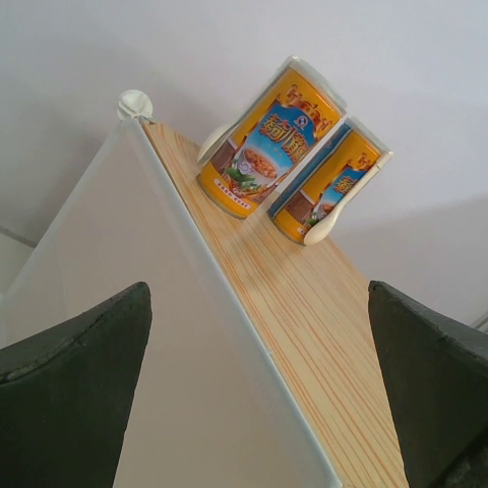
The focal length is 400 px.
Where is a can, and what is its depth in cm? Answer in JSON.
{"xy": [298, 109], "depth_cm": 33.2}
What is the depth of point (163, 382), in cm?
24.0
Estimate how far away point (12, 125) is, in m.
0.546
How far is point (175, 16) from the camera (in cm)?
51.8
